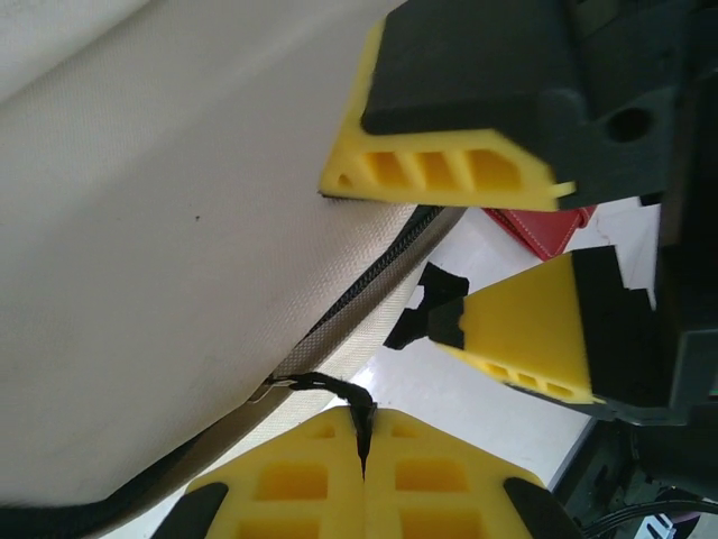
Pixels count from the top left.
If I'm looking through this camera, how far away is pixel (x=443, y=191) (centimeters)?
Somewhere near 8.7cm.
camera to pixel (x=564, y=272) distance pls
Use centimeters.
Roughly 16.8cm.
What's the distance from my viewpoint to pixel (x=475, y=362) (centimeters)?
17.1cm or so.
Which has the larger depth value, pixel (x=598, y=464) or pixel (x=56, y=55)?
I think pixel (x=598, y=464).
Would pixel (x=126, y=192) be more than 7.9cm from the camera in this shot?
yep
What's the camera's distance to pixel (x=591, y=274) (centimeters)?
Roughly 16.2cm.
